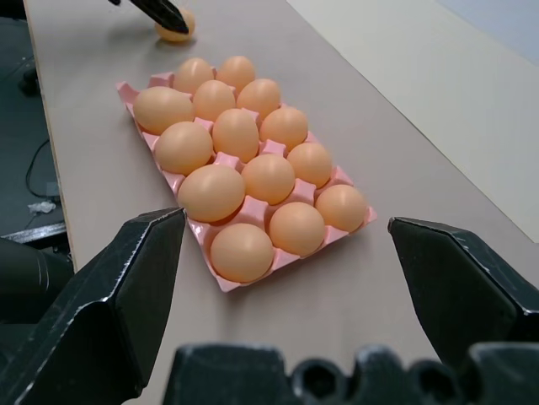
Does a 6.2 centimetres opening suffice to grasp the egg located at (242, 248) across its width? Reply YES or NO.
YES
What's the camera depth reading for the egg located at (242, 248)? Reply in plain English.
By my estimate, the egg located at (242, 248) is 21.1 centimetres from the camera.
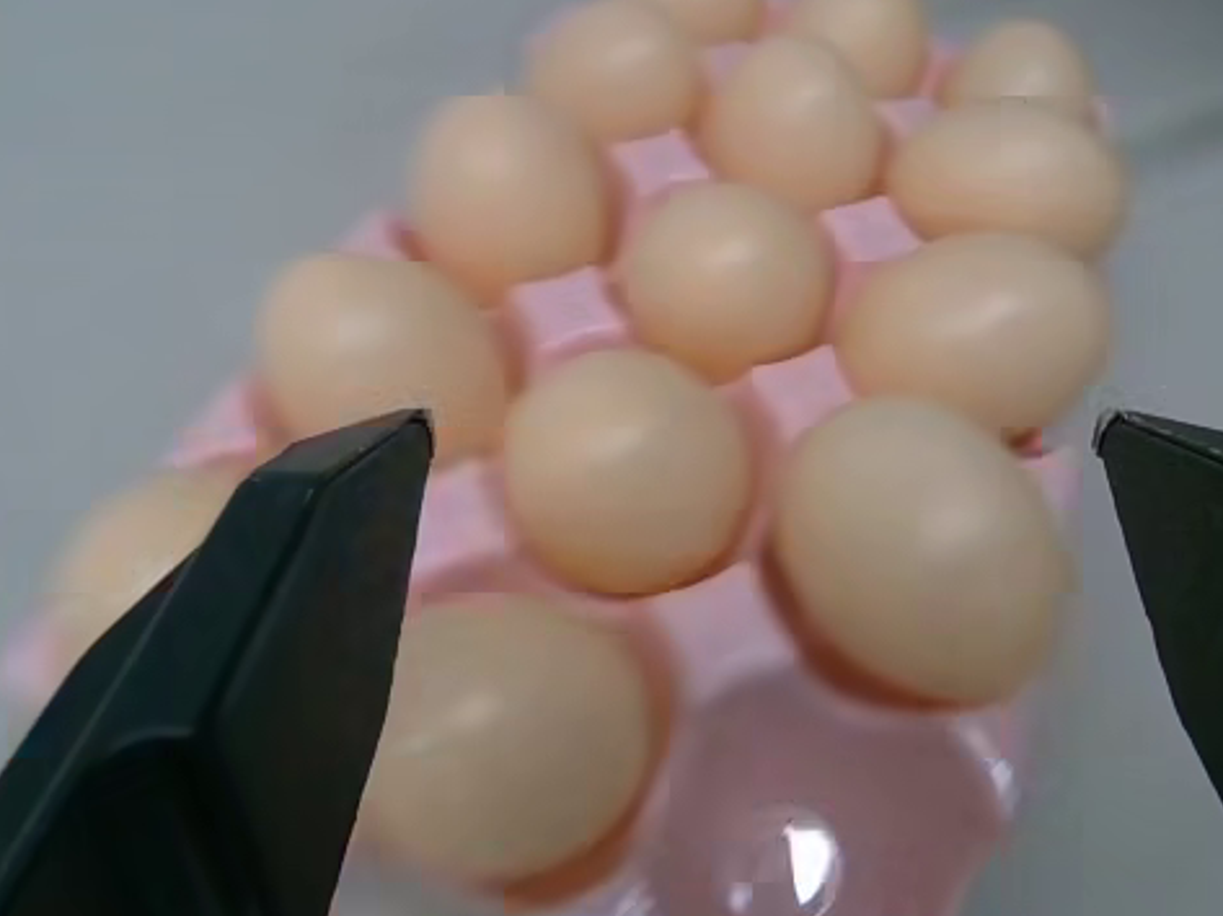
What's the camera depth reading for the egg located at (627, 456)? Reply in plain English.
By my estimate, the egg located at (627, 456) is 15.0 centimetres from the camera.
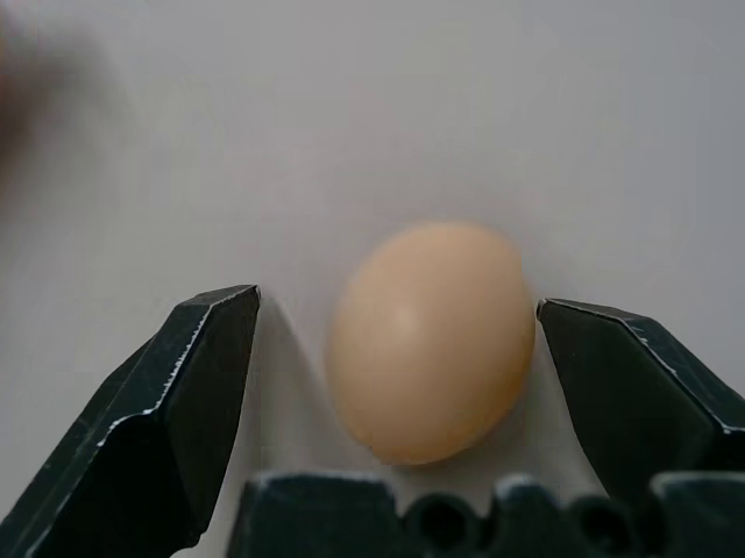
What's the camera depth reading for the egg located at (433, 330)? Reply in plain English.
By my estimate, the egg located at (433, 330) is 8.1 centimetres from the camera.
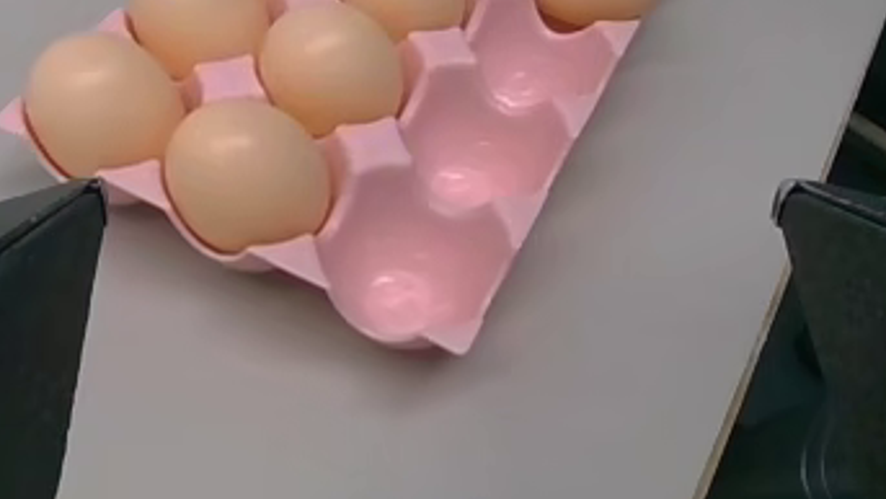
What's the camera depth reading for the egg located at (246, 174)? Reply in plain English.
By my estimate, the egg located at (246, 174) is 23.9 centimetres from the camera.
